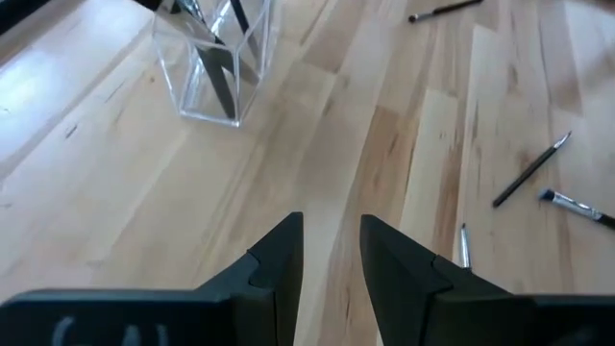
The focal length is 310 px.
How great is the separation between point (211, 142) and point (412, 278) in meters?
0.208

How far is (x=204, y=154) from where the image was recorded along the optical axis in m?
0.237

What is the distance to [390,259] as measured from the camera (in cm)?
7.8

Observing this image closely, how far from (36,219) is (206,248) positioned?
0.352 ft

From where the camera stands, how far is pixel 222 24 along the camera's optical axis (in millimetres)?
308

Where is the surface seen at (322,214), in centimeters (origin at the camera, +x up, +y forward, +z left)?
(-2.8, 23.0, -0.9)

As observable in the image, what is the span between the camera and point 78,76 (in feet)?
0.827

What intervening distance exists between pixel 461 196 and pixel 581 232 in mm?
108

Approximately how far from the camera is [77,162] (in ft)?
0.713

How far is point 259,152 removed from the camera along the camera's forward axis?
9.70 inches

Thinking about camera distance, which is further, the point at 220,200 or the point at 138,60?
the point at 138,60

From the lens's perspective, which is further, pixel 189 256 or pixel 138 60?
pixel 138 60

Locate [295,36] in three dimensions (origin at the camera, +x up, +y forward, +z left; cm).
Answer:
(14.5, 32.1, 1.5)

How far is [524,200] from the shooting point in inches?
10.49

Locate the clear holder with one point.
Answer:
(213,59)

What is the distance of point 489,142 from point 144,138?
30.1 cm

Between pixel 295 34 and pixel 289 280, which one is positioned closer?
pixel 289 280

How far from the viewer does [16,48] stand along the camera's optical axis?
0.836 feet
